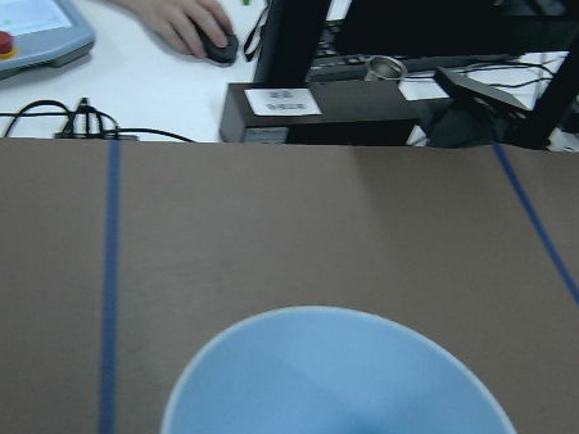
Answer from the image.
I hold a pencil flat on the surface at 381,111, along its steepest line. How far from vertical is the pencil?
about 89 deg
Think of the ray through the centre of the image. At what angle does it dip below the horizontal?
about 46 deg
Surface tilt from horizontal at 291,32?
about 88 deg
